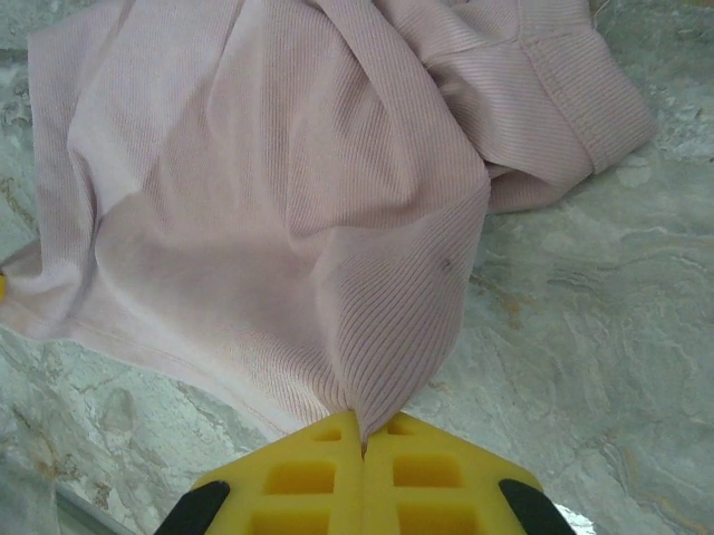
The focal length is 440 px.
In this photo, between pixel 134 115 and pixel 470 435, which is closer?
pixel 470 435

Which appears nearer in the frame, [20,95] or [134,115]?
[134,115]

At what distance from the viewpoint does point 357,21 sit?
0.185 metres

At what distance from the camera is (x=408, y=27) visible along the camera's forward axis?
0.183 m

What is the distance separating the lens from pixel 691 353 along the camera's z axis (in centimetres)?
15.6

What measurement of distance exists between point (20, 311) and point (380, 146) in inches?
11.58

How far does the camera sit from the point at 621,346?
0.544 ft

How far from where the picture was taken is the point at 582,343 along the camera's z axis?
0.172 meters

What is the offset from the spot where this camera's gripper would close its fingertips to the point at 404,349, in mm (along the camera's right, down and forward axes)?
(9, -17, 6)

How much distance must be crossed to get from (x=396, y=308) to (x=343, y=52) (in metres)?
0.136

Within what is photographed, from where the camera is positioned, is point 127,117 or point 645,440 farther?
point 127,117

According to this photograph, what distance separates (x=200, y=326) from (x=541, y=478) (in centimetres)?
16.8

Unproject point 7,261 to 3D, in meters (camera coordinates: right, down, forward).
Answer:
(-0.267, -0.005, 0.327)

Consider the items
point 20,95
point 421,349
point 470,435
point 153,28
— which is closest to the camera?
point 421,349

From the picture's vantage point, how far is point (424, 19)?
178 millimetres

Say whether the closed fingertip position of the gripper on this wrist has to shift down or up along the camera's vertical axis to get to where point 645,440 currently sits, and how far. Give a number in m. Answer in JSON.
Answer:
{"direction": "down", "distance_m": 0.029}

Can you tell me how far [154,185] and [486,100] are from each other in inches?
8.03

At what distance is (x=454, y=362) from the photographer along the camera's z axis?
7.63 inches

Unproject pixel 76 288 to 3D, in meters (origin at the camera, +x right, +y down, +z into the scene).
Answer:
(-0.194, 0.014, 0.297)

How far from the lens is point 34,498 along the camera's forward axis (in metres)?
0.331

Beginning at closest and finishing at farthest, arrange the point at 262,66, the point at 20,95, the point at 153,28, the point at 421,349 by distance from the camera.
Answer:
the point at 421,349, the point at 262,66, the point at 153,28, the point at 20,95

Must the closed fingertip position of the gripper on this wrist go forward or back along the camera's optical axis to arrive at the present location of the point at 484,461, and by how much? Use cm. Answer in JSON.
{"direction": "back", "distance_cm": 2.5}

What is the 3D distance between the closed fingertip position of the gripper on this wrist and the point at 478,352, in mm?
109

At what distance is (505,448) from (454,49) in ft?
0.540

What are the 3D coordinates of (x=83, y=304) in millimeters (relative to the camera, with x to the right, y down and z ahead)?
(-192, 26, 302)

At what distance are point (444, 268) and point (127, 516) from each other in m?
0.286

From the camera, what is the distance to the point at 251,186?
23.3 cm
